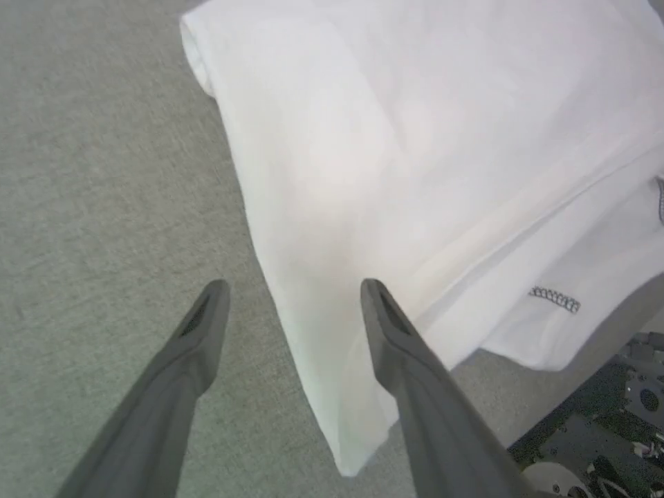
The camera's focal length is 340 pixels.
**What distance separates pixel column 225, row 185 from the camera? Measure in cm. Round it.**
16 centimeters.

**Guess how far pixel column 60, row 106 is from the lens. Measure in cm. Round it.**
14 centimeters.

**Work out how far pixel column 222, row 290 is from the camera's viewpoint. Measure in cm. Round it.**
10 centimeters.

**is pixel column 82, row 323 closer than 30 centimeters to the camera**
Yes.

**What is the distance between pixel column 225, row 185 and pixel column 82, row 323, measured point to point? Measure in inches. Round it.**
3 inches.

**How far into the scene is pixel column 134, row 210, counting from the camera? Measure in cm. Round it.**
14 centimeters.

